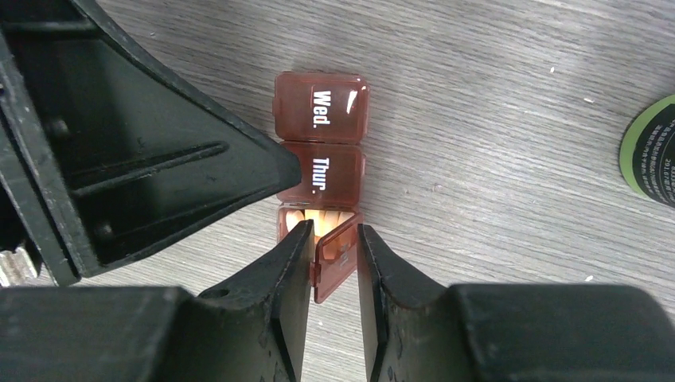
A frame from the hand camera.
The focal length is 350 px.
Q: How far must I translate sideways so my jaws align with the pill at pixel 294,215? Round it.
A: Just about 2 cm to the left.
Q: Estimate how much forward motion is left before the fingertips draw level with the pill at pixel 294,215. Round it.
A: Around 1 cm forward.
